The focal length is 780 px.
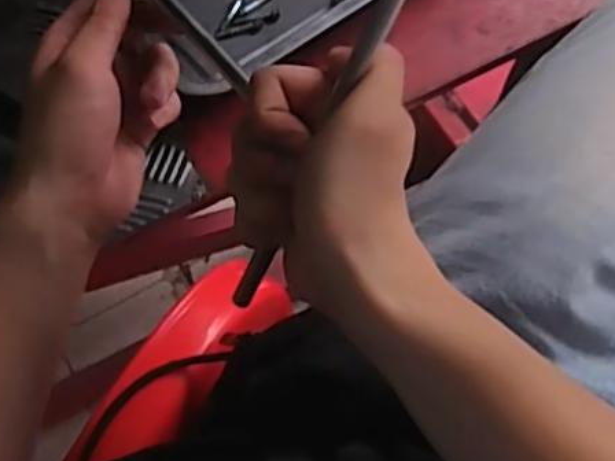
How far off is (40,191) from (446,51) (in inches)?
15.92

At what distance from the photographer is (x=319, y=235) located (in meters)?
0.309

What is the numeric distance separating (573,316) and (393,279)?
0.208 meters

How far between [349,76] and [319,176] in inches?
1.73

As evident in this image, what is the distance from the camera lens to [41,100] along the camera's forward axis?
1.243ft

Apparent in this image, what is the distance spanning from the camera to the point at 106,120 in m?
0.383

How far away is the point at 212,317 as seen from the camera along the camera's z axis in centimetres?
50.5

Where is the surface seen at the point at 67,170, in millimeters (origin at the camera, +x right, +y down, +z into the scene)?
(-118, -29, 377)

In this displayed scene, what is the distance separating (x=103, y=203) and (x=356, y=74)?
0.158 meters

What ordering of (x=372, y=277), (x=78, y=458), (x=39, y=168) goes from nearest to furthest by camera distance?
(x=372, y=277), (x=39, y=168), (x=78, y=458)

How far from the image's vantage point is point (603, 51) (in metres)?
0.566

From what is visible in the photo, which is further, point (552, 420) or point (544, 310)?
point (544, 310)

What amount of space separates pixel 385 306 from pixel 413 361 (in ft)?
0.094

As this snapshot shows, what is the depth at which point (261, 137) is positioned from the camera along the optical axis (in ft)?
1.092

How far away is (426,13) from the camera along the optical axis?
2.274 ft

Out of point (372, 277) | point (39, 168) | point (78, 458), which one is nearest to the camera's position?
point (372, 277)

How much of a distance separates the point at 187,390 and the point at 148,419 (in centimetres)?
2.9

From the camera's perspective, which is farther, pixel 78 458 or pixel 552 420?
pixel 78 458

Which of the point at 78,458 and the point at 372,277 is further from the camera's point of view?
the point at 78,458

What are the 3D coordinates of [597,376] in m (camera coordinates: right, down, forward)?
(0.173, 0.087, 0.474)

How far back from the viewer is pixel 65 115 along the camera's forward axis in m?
0.372

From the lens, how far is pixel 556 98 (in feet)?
1.799

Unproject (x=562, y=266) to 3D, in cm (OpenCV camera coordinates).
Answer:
(15.3, 2.2, 47.9)
